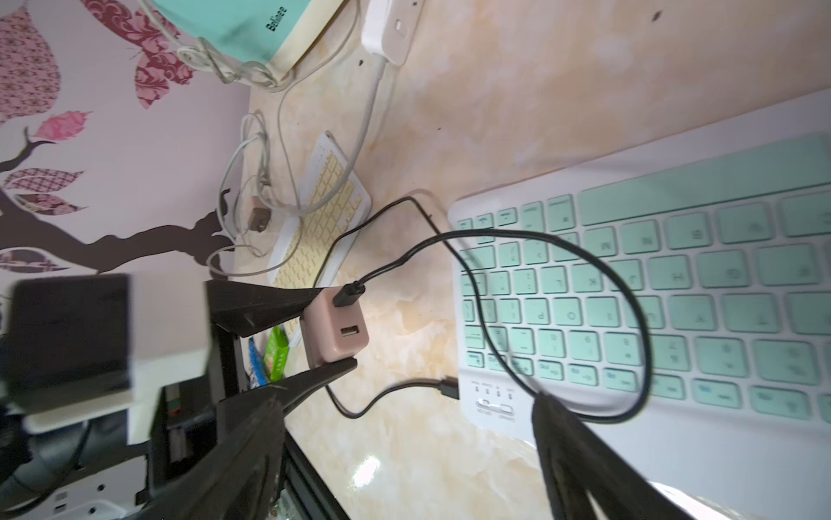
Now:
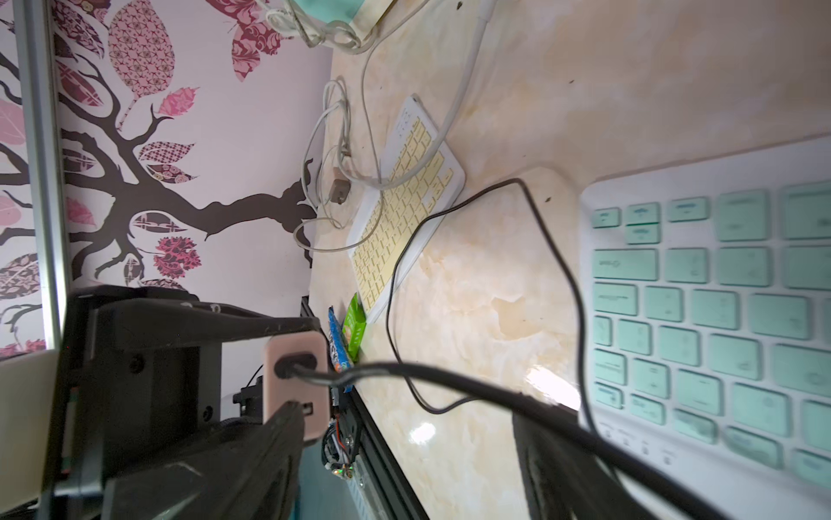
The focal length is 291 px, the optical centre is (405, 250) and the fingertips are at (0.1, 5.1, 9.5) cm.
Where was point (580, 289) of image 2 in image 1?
[453, 282]
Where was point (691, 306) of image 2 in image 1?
[513, 281]
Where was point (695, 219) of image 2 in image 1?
[511, 223]
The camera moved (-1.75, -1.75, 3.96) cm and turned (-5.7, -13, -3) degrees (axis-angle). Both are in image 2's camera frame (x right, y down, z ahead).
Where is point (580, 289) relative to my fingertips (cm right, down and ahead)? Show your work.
Match in image 1: (453, 282)
Lens distortion: small
Without the rotation = (453, 282) rotated by (5.7, 13, 3) degrees = (523, 258)
Disparity in x = 523 - 580 = -57 px
Pixels from centre = 523 - 405 = 118 px
Depth = (focal length * move right - pixels from centre * move ahead) / disparity = (291 * (-1.75) - 118 * 3.96) / (-57) = (-509.25 - 467.28) / (-57) = -976.53 / (-57) = 17.1 cm
Right of the camera = (x - centre x) * depth / focal length = (580 - 405) * 17.1 / 291 = 10.3 cm
Down from the camera = (y - centre y) * depth / focal length = (289 - 250) * 17.1 / 291 = 2.3 cm
Offset = (right, down, depth) - fingertips = (10.3, 2.3, 17.1) - (0.1, 5.1, 9.5) = (10.2, -2.8, 7.6) cm
Would closing now pinch that exact spot? no
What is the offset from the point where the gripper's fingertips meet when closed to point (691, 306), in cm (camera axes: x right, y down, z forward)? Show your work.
Match in image 1: (513, 281)
Lens distortion: small
Without the rotation = (513, 281) rotated by (5.7, 13, 3) degrees = (594, 262)
Disparity in x = 594 - 691 = -97 px
Pixels from centre = 594 - 405 = 189 px
Depth = (focal length * move right - pixels from centre * move ahead) / disparity = (291 * (-1.75) - 189 * 3.96) / (-97) = (-509.25 - 748.44) / (-97) = -1257.69 / (-97) = 13.0 cm
Right of the camera: about 12.8 cm
Down from the camera: about 2.3 cm
Offset = (right, down, depth) - fingertips = (12.8, 2.3, 13.0) - (0.1, 5.1, 9.5) = (12.7, -2.8, 3.5) cm
Would closing now pinch that exact spot? no
